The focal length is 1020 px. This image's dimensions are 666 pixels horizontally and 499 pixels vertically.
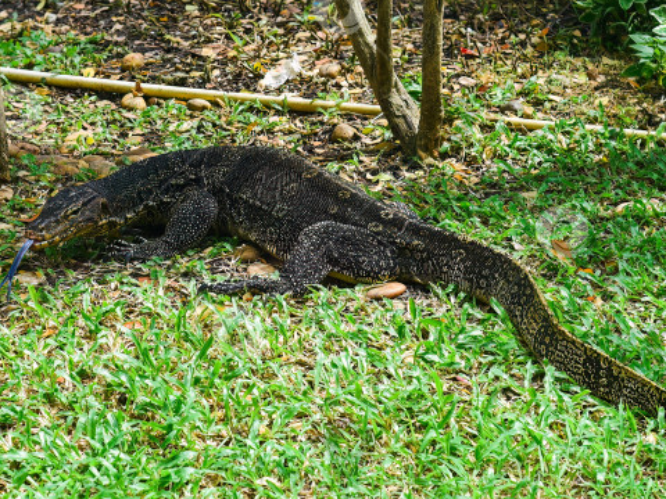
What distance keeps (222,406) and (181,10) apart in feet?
16.9

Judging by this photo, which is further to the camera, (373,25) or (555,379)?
(373,25)

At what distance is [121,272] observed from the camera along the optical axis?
5289 mm

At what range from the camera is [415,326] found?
4714 mm

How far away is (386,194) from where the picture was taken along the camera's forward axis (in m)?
6.09

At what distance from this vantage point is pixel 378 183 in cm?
623

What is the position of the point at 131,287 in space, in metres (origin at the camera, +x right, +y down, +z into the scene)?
(-1.01, 0.19, 5.06)

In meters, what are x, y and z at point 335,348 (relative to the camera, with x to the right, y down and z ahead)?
(0.01, 0.44, 4.55)

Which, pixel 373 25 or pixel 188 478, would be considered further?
pixel 373 25

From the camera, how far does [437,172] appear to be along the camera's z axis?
6330 millimetres

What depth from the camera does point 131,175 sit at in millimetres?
5721

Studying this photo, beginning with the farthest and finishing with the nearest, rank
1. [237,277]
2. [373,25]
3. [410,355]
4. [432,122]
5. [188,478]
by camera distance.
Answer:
[373,25] → [432,122] → [237,277] → [410,355] → [188,478]

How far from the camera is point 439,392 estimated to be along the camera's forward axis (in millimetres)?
4157

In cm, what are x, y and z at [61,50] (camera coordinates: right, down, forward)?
(-211, -155, 788)

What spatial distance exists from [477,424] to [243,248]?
214cm

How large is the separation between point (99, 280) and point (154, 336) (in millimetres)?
786

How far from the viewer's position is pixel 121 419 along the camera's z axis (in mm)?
4013

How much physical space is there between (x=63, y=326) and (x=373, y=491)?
180 cm

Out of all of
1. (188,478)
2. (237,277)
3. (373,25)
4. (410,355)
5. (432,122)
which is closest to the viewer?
(188,478)

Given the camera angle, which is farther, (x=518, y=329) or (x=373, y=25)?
(x=373, y=25)

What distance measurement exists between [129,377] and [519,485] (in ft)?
5.37

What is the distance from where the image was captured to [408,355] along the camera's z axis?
4495mm

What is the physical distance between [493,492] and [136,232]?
2.99 m
